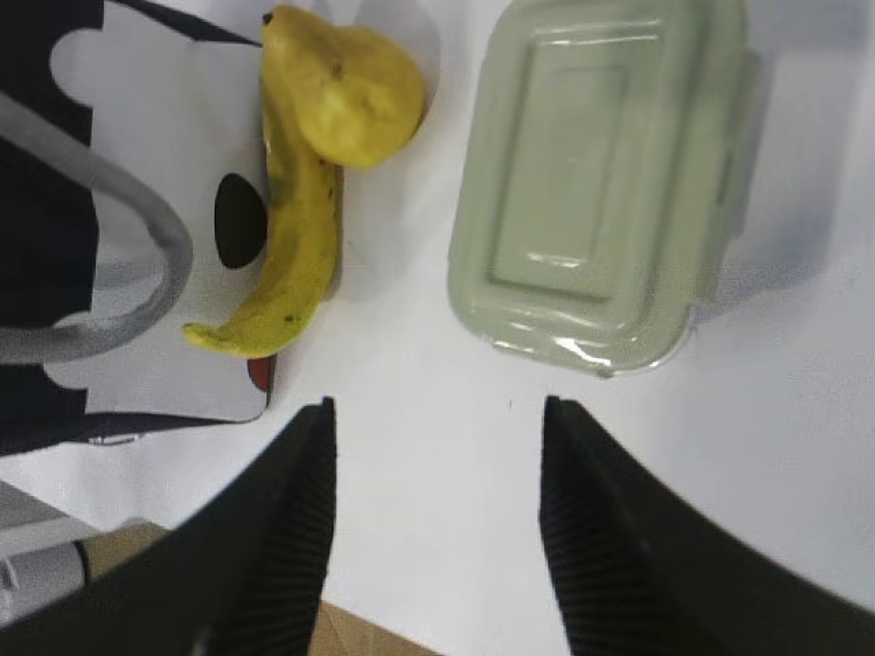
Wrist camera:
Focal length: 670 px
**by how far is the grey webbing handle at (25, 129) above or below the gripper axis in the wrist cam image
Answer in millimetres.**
Shift 21 mm up to line up.

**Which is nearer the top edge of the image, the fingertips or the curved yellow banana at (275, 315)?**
The curved yellow banana at (275, 315) is closer to the top edge than the fingertips.

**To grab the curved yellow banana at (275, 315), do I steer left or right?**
The curved yellow banana at (275, 315)? left.

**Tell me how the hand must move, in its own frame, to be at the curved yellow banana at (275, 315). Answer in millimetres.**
It's 80 mm left, 79 mm down and 223 mm forward in the gripper's frame.

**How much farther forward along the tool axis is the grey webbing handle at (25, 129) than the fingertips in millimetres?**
202 mm from the fingertips.

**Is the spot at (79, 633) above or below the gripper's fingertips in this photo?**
The spot at (79, 633) appears below the gripper's fingertips in the photo.

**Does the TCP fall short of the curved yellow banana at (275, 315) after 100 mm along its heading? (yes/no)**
Yes

